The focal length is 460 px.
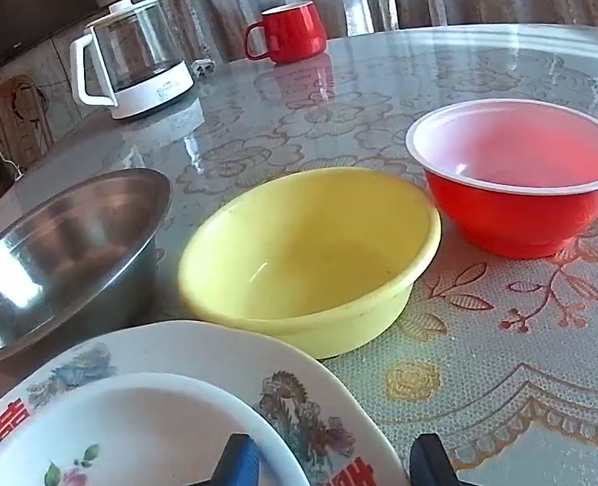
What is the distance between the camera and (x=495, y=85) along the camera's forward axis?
1.386 feet

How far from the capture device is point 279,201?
0.239m

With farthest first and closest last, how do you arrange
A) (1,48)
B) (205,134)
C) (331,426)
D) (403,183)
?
(1,48)
(205,134)
(403,183)
(331,426)

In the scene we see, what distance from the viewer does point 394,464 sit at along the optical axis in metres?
0.100

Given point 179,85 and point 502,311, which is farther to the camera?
point 179,85

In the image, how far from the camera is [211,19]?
1.743 meters

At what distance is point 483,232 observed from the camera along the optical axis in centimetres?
20.5

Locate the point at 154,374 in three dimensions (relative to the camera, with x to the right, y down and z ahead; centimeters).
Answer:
(-5.2, 4.4, 15.0)

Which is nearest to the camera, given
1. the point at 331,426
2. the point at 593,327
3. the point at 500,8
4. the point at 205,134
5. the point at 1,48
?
the point at 331,426

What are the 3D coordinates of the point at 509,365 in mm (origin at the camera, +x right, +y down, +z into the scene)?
(84, 47, 164)

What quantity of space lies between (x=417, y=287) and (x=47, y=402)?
0.174 metres

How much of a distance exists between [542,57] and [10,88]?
2.345 meters

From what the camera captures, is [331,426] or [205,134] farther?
[205,134]

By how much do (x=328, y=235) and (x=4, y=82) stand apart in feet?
8.006

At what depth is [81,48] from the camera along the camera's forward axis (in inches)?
21.53

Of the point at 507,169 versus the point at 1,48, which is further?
the point at 1,48

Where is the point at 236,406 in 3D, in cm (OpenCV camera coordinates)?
(-2.0, 4.9, 13.2)

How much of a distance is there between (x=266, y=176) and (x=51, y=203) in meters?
0.162

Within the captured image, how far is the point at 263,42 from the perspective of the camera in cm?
66.2

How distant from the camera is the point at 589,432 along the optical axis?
13.0 cm

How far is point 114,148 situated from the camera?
21.50 inches

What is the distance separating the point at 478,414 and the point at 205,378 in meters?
0.100

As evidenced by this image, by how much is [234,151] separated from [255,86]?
0.220 m
